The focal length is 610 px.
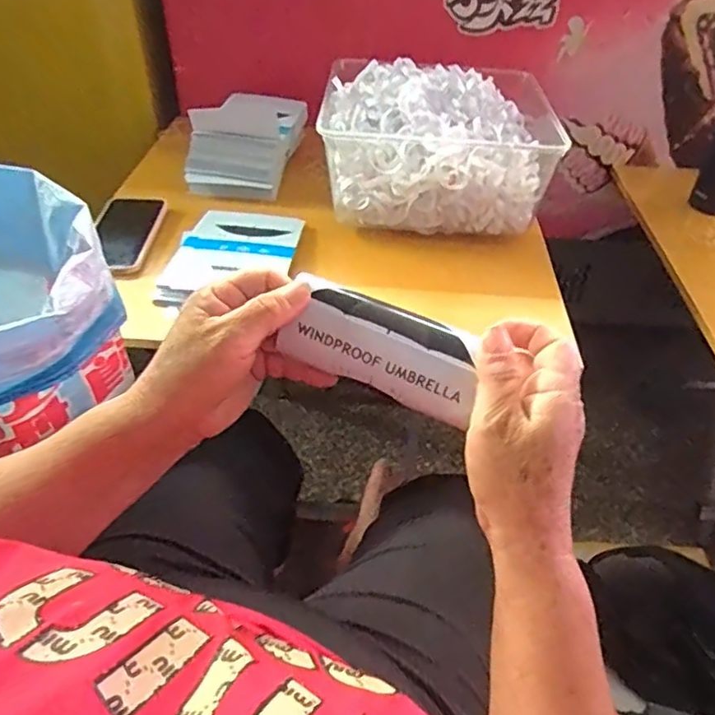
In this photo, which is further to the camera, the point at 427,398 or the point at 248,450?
the point at 248,450

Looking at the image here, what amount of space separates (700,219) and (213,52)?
90.4cm

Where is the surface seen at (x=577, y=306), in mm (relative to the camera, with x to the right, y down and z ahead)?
(518, -120, 1408)

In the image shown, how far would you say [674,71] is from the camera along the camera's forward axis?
101.3cm

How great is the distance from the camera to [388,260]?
2.849ft

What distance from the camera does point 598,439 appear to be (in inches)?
50.92

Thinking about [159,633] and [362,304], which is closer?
[159,633]

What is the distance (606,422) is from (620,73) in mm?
701

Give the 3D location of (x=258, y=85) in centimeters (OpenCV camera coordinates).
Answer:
(-18.0, -50.3, 114.1)

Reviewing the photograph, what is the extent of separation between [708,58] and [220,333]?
1072 mm

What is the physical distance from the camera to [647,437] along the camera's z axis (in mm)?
1257

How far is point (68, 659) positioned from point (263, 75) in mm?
1104

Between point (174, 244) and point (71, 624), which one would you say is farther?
point (174, 244)

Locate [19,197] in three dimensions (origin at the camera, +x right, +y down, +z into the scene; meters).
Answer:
(-0.301, -0.144, 0.566)

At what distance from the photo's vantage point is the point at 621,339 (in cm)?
135.7

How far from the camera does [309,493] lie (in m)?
1.185

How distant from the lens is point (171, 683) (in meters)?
0.233

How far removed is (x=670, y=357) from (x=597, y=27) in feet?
2.219

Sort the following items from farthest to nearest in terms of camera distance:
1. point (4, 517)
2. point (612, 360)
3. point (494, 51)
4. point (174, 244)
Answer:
point (612, 360), point (494, 51), point (174, 244), point (4, 517)

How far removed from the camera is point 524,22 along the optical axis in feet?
3.255

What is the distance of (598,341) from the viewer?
54.52 inches

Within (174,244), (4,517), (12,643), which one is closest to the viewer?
(12,643)

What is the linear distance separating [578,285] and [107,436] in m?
1.268
